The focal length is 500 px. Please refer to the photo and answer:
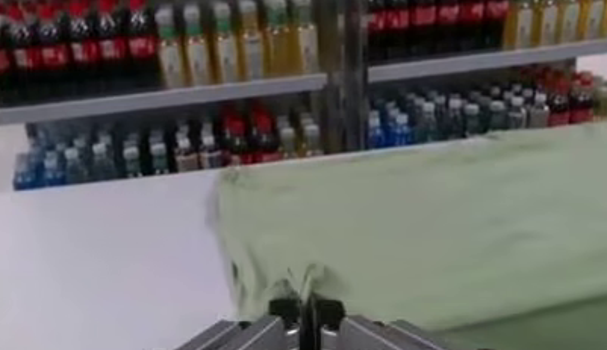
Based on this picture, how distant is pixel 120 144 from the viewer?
4.767ft

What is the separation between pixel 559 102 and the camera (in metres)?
1.54

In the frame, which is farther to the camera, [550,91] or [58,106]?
[550,91]

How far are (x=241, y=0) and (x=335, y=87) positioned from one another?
34.7 cm

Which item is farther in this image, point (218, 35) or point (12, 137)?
point (12, 137)

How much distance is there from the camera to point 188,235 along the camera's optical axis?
424 millimetres

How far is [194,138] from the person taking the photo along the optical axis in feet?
4.80

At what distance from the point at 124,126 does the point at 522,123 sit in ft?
4.00

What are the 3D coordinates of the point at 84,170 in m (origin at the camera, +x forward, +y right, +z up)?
(1.328, -0.599, 0.012)

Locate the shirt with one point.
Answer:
[501,228]

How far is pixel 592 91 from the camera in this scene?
1553mm

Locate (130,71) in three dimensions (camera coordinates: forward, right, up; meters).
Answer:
(1.299, -0.456, 0.271)

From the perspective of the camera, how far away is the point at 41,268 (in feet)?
1.25

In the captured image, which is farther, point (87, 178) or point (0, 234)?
point (87, 178)

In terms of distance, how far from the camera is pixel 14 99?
1.25 metres

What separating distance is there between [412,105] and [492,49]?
0.27 meters

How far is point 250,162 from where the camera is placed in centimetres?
140.9

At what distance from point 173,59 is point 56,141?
0.47 m
